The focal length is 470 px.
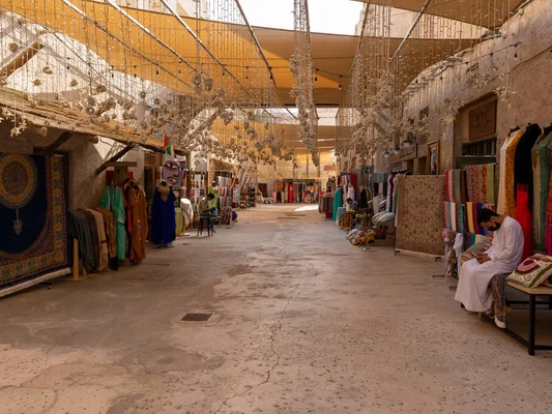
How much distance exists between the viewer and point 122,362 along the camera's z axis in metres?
3.26

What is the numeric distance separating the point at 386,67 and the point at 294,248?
12.5ft

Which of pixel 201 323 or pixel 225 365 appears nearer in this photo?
pixel 225 365

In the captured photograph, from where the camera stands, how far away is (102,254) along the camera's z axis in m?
6.45

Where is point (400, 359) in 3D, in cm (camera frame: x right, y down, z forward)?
(89, 109, 334)

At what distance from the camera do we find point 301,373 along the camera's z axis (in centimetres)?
309

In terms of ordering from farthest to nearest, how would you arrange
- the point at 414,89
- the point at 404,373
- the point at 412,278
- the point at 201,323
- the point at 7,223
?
1. the point at 414,89
2. the point at 412,278
3. the point at 7,223
4. the point at 201,323
5. the point at 404,373

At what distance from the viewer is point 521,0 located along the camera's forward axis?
6064 mm

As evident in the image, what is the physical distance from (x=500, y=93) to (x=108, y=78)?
20.5ft

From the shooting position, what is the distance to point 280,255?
333 inches

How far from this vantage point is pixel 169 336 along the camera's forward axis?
382 centimetres

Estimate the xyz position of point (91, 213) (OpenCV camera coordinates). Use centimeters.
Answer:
(-254, 9, 640)

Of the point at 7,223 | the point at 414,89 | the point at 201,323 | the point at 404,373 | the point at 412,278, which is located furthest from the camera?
the point at 414,89

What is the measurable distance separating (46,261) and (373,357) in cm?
430

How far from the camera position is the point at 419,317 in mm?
4429

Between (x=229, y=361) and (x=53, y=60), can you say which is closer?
(x=229, y=361)

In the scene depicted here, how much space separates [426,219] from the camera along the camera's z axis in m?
8.20

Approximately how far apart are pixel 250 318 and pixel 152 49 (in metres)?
7.47

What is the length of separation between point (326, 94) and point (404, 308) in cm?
1258

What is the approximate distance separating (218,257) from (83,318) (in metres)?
3.89

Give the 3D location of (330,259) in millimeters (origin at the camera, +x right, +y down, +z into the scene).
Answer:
(941, 897, 7996)

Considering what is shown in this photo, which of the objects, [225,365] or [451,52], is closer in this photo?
[225,365]

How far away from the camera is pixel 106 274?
6470mm
